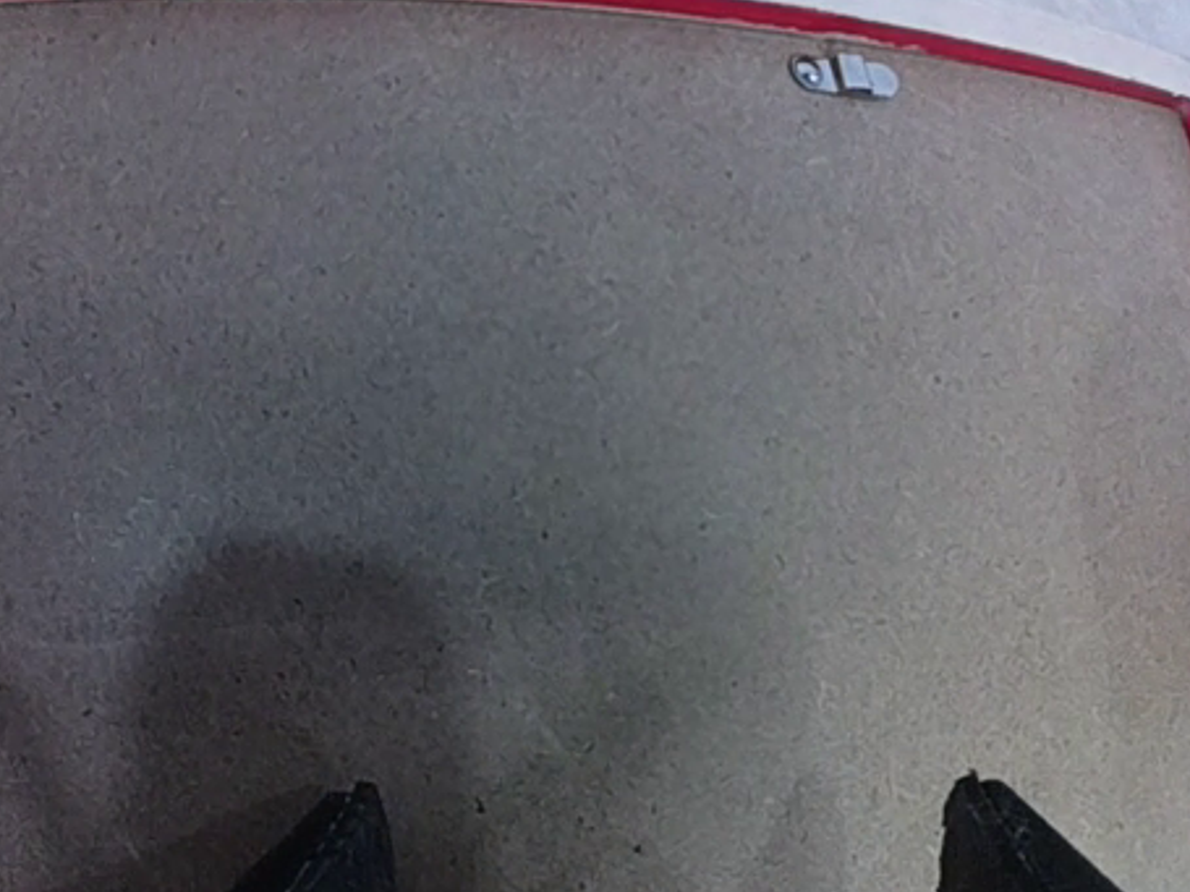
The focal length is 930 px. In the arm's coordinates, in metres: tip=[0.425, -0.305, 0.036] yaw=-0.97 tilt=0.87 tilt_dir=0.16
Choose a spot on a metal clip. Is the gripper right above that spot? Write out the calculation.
Metal clip: at (833, 77)
Where the gripper would land: (598, 817)
Error right in the image ≈ 0.047 m
Error up in the image ≈ 0.123 m
Image right, in the arm's axes = (cos(yaw), sin(yaw)) = (cos(-0.97), sin(-0.97)) = (0.565, -0.825)
Image up, in the arm's axes = (-sin(yaw), cos(yaw)) = (0.825, 0.565)
Move = error right · image right + error up · image up = 0.047 · (0.565, -0.825) + 0.123 · (0.825, 0.565) = (0.128, 0.031) m
New position = tip + move = (0.425, -0.305) + (0.128, 0.031) = (0.553, -0.274) m
Length of the move = √(0.128² + 0.031²) = 0.132 m
Lined up (within 0.02 m)? 0.132 ≥ 0.02, so no
